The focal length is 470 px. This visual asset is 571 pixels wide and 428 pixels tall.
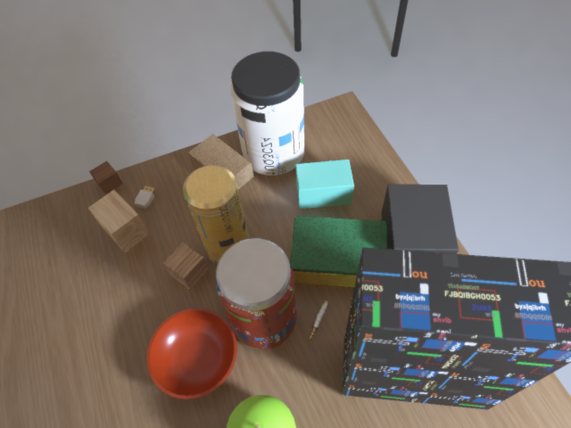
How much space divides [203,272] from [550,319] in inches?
14.49

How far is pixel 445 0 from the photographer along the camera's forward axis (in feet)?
6.63

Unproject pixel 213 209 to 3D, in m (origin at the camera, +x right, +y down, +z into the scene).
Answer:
(-0.069, -0.004, 0.454)

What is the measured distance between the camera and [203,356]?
0.50 meters

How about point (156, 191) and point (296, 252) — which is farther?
point (156, 191)

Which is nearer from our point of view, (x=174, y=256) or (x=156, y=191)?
(x=174, y=256)

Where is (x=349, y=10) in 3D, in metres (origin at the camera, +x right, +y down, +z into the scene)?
(0.272, -0.869, 2.014)

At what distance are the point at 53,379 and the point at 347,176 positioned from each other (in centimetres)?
39.6

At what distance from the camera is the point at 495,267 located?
31.8cm

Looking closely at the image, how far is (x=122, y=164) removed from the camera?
1.62m

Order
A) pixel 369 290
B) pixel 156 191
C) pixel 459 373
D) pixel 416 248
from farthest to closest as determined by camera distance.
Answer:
pixel 156 191 > pixel 416 248 > pixel 459 373 > pixel 369 290

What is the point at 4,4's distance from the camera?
2.15 metres

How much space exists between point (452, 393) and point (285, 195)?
11.97 inches

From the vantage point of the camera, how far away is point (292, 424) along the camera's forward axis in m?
0.43

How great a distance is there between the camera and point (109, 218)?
0.55 meters

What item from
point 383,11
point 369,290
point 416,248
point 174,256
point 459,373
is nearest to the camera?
point 369,290

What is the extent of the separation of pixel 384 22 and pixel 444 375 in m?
1.85

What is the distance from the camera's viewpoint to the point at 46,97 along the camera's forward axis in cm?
181.0

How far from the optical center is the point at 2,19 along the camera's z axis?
209.1 cm

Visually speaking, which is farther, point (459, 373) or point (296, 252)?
point (296, 252)

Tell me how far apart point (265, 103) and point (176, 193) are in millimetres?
186

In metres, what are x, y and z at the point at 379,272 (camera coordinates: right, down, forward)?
(0.064, 0.040, 0.320)

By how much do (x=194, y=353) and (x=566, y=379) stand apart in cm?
108.3
